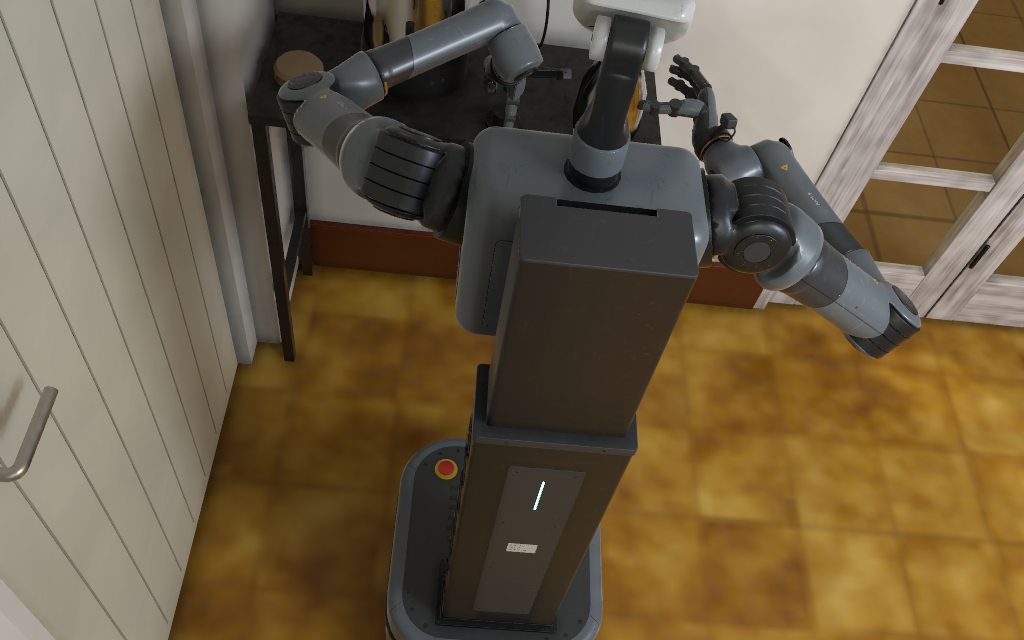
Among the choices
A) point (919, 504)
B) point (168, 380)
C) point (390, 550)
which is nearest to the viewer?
point (168, 380)

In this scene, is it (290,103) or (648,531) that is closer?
(290,103)

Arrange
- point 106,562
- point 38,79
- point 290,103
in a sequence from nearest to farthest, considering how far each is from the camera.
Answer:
1. point 38,79
2. point 290,103
3. point 106,562

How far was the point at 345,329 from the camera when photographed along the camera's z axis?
2.387 metres

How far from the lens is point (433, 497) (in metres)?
1.866

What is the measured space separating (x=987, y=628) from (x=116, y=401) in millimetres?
1942

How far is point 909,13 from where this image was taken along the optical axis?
1.821 m

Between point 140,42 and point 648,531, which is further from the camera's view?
point 648,531

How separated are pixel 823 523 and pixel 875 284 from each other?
1143 millimetres

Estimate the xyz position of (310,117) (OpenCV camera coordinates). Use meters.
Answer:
(-0.278, -0.280, 1.260)

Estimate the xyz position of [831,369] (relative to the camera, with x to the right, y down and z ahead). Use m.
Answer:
(0.878, 0.136, 2.505)

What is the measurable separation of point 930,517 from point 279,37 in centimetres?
188.9

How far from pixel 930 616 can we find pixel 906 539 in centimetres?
18.8

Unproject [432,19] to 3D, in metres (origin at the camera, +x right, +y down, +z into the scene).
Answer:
(-0.140, -0.529, 1.604)

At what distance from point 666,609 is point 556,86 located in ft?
3.827

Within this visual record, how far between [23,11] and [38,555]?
0.675m

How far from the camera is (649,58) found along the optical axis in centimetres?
91.8

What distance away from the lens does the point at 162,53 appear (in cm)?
147.9

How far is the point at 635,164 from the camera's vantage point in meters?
1.097

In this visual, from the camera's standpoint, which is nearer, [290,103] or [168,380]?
[290,103]

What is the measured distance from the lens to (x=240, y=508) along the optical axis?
206.3 centimetres

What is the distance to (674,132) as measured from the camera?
2096mm

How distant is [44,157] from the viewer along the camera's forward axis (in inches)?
42.92
